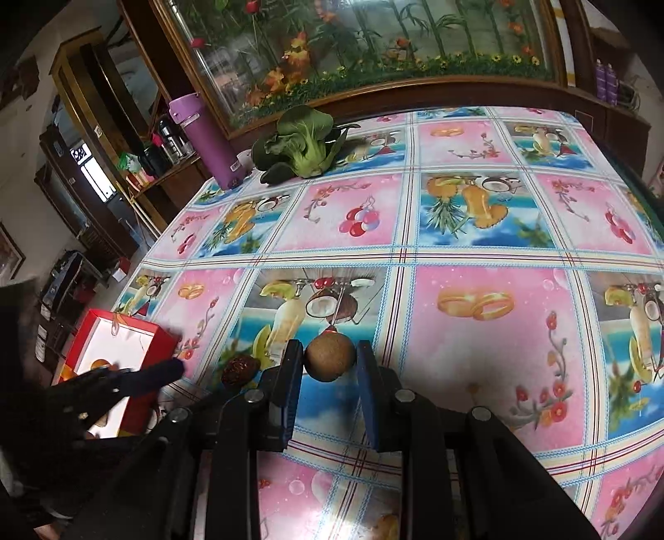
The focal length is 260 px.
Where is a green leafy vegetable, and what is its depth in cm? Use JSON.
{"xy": [306, 146], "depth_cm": 30.3}
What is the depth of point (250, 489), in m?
0.043
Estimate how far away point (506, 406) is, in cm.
10.0
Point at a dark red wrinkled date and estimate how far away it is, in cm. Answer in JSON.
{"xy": [239, 370], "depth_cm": 16.6}
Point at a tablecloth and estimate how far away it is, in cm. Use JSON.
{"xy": [457, 250], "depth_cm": 17.6}
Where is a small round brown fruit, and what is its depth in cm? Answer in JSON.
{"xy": [330, 358], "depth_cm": 11.1}
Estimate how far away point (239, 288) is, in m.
0.236
